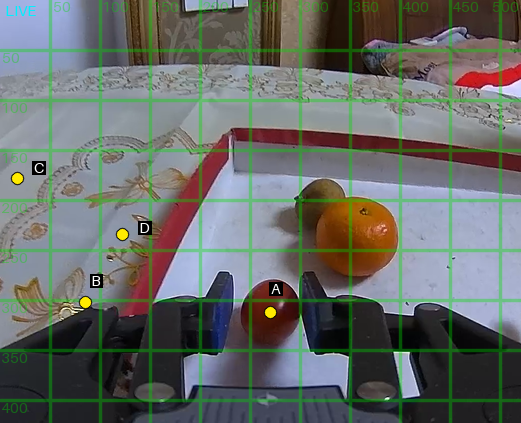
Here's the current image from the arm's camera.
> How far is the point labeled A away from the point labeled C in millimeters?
About 258 mm apart.
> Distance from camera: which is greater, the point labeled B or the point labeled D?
Farther: the point labeled D
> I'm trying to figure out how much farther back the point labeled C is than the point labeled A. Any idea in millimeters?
133 mm.
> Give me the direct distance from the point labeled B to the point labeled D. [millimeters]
They're about 55 mm apart.
